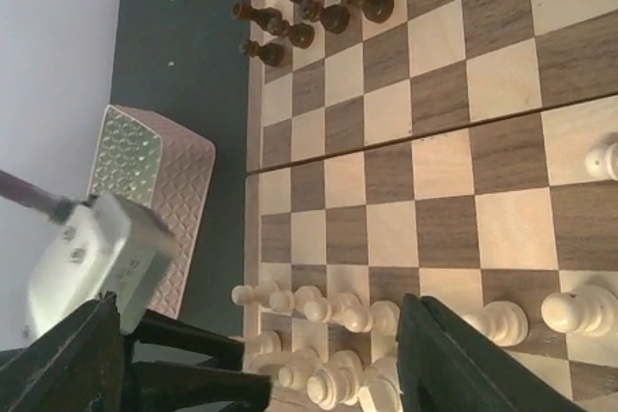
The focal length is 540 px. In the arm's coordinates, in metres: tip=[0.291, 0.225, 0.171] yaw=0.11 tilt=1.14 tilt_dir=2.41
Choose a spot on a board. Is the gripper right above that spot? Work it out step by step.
Board: at (418, 142)
Where the gripper would land: (581, 314)
Gap right in the image ~ -0.068 m
Gap up in the image ~ 0.073 m
Image right, in the arm's axes = (cos(yaw), sin(yaw)) = (cos(0.11), sin(0.11)) = (0.994, 0.110)
Image up, in the arm's axes = (-sin(yaw), cos(yaw)) = (-0.110, 0.994)
Move = gap right * image right + gap up * image up = -0.068 * (0.994, 0.110) + 0.073 * (-0.110, 0.994) = (-0.076, 0.065) m
Goal = tip + move = (0.291, 0.225) + (-0.076, 0.065) = (0.215, 0.290) m
Distance to move = sqrt((-0.076)**2 + 0.065**2) = 0.100 m
Lined up (within 0.02 m)? 0.100 >= 0.02, so no
